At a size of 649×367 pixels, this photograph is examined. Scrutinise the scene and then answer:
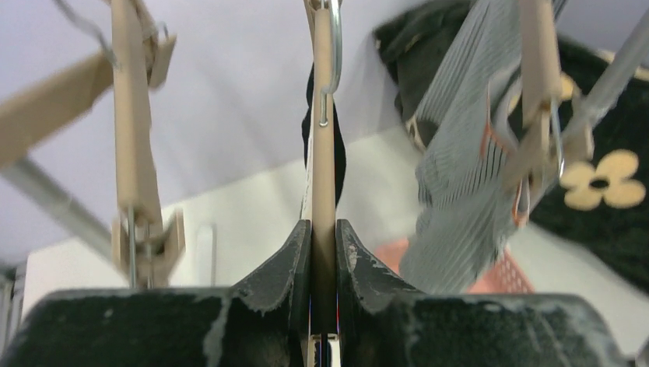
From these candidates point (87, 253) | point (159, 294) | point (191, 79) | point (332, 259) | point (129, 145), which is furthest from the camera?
point (87, 253)

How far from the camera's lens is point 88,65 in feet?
0.746

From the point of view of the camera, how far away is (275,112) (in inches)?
25.43

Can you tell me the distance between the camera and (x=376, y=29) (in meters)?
0.600

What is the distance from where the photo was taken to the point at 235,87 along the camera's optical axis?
57.4 cm

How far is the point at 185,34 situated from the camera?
482mm

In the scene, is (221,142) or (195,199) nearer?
(221,142)

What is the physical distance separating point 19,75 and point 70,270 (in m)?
0.358

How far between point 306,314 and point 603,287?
2.267 ft

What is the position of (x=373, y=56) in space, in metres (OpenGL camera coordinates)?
(0.095, 0.245, -0.645)

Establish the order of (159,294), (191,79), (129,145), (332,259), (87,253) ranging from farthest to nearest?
(87,253) → (191,79) → (129,145) → (332,259) → (159,294)

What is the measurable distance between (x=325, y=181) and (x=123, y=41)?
161 mm

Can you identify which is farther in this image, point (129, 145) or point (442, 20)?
point (442, 20)

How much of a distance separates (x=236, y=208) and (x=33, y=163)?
1.533ft

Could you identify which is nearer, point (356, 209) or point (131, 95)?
point (131, 95)

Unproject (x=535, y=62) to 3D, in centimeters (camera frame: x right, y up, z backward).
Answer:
(13.7, 7.8, -21.4)

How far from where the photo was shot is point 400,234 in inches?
25.55

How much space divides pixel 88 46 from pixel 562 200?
0.745m

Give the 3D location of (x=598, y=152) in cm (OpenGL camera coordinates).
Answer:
(39.9, 4.5, -47.9)

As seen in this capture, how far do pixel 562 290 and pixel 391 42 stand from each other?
1.735ft

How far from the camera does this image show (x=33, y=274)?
0.619 m

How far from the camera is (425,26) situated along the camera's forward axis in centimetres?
55.6

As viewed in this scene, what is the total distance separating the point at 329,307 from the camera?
123 mm
